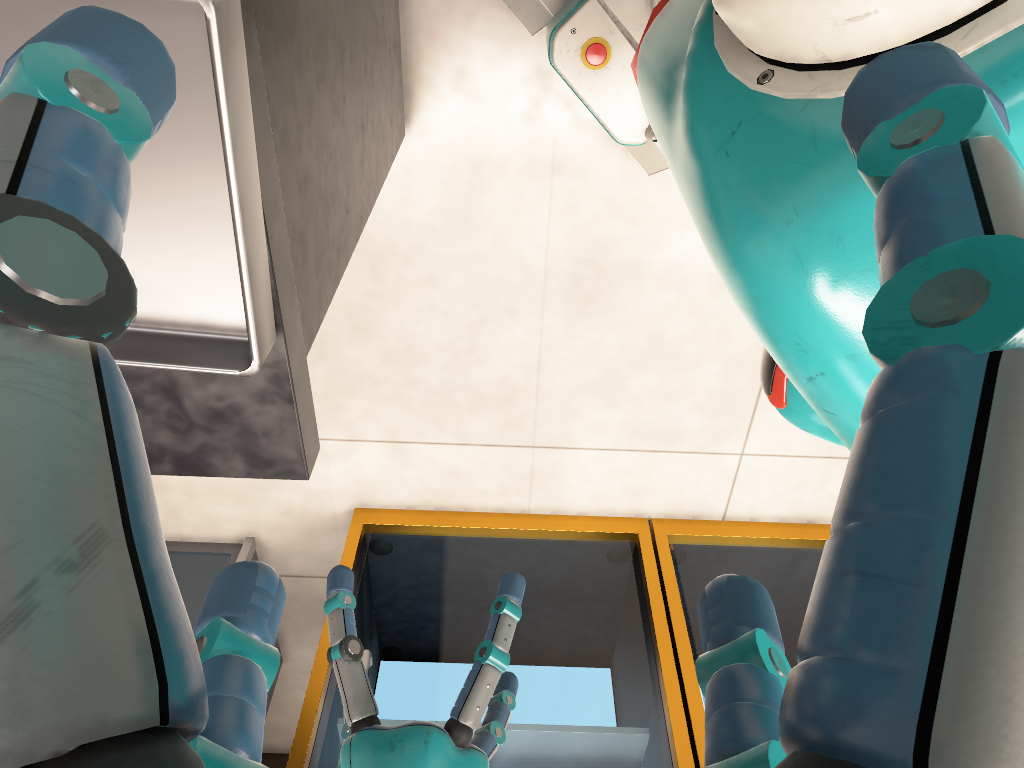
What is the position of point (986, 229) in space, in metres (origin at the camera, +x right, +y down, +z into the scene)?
(0.041, -0.013, 0.063)

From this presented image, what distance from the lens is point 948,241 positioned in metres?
0.07

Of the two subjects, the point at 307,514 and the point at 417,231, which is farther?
the point at 307,514

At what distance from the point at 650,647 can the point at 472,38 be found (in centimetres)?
143.0

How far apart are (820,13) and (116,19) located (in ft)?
0.56

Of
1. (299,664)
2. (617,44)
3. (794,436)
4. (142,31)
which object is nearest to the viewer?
(142,31)

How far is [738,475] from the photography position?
1.97 m

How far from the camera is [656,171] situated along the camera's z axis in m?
1.39

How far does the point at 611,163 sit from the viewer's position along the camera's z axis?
1.48m

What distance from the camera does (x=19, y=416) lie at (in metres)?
0.05

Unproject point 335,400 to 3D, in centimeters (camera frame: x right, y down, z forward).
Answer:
(-44.6, 4.2, 184.2)

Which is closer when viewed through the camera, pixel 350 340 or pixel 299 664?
pixel 350 340

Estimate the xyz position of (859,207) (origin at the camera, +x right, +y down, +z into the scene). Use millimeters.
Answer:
(91, -46, 190)

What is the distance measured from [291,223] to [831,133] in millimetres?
614

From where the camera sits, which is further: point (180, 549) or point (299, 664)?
point (299, 664)

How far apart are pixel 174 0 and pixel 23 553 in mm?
521

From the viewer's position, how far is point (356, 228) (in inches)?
40.42

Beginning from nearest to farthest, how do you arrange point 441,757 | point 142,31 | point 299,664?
point 142,31
point 441,757
point 299,664

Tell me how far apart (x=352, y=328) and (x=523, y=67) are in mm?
702

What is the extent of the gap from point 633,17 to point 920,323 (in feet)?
3.93

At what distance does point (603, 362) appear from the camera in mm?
1764

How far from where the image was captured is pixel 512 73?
4.547ft

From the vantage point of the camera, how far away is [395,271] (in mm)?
1630
